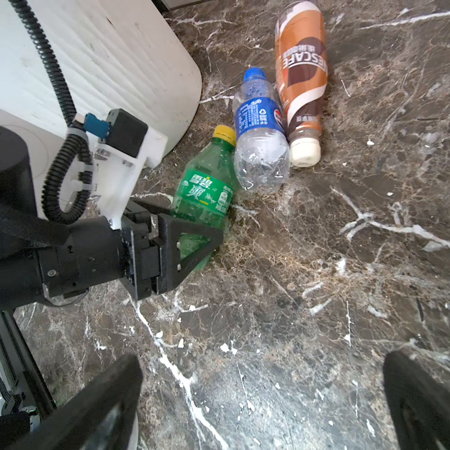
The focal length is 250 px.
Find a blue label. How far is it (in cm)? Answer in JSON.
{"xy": [258, 113], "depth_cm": 26.8}
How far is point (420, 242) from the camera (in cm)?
21.1
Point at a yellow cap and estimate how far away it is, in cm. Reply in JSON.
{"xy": [223, 132], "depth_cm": 29.4}
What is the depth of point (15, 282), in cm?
17.2
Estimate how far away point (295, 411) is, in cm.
22.0
